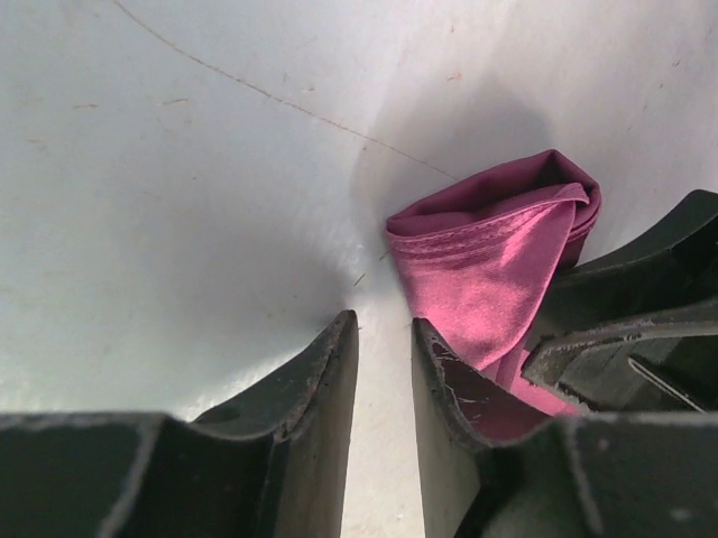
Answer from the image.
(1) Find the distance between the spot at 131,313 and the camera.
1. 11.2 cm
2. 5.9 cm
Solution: 1.
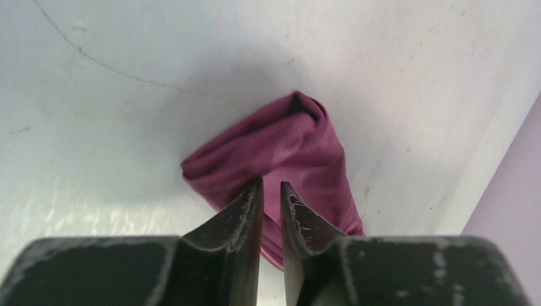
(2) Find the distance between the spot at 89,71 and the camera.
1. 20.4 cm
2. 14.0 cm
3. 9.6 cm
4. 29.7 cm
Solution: 3.
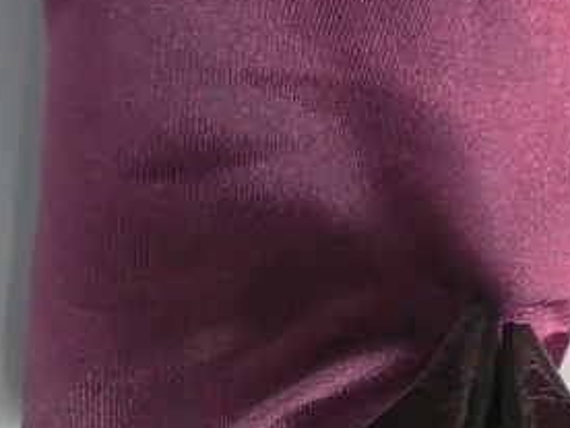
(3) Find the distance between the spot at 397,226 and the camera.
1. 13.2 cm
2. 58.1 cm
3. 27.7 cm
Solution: 1.
